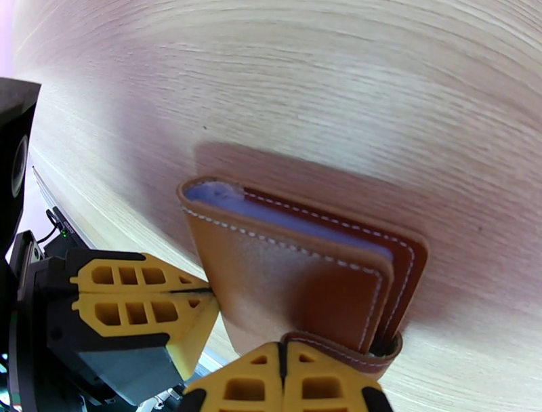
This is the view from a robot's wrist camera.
viewer distance to pixel (290, 324) (m): 0.096
depth reading for pixel (209, 235) (m): 0.091
camera depth of pixel (475, 196) (m): 0.052
measured depth of pixel (185, 186) (m): 0.093
pixel (484, 158)–pixel (321, 232) distance (m): 0.045
pixel (209, 235)–pixel (185, 186) distance (m): 0.019
proximity winner pixel (321, 232) vs pixel (484, 158): pixel (484, 158)
viewer distance to pixel (322, 50) (m): 0.055
